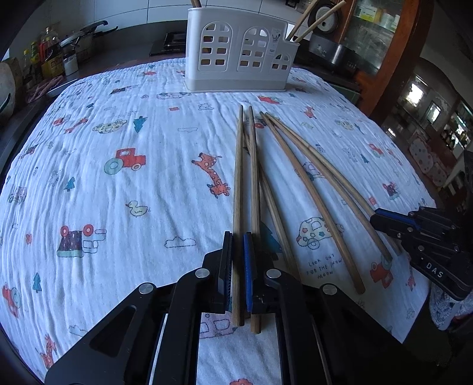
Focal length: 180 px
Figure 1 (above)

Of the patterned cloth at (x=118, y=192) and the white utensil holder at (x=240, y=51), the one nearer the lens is the patterned cloth.
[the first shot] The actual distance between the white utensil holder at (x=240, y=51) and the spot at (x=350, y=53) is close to 94.8 cm.
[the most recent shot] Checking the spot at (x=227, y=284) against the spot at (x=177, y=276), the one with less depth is the spot at (x=227, y=284).
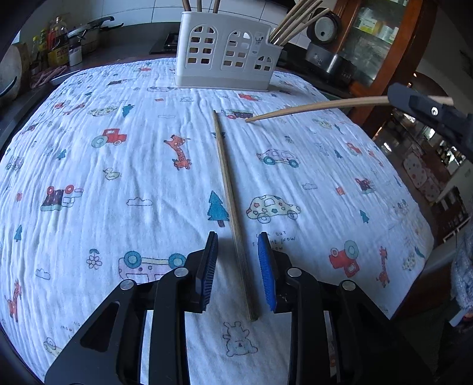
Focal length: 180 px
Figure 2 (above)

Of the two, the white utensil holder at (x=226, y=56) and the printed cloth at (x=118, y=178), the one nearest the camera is the printed cloth.
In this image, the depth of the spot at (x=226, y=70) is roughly 27.1 cm.
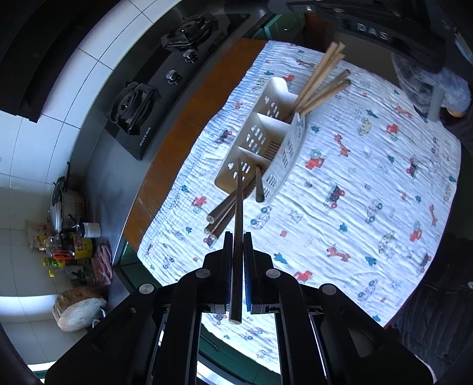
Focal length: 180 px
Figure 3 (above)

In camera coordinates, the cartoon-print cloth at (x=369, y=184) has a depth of 29.6 cm.
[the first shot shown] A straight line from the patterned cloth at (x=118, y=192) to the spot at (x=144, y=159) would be 4.3 cm long.
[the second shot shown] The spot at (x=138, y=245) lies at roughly 11.1 cm from the camera.
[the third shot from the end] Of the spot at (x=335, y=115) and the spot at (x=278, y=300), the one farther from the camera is the spot at (x=335, y=115).
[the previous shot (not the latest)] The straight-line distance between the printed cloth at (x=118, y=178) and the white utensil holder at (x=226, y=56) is 25.8 cm.
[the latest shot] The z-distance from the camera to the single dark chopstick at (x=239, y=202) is 15.8 cm.
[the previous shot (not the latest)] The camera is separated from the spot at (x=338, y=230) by 16.0 cm.
